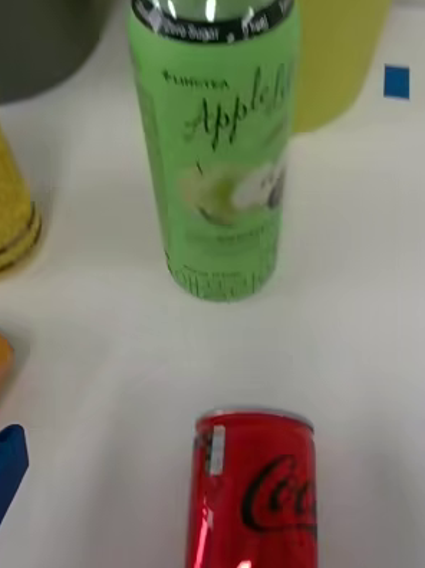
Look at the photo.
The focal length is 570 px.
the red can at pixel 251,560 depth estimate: 19 centimetres
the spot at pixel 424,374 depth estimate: 28 centimetres
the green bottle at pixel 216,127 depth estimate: 21 centimetres
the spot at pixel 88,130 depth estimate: 38 centimetres
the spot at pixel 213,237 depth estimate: 27 centimetres
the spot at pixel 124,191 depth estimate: 35 centimetres
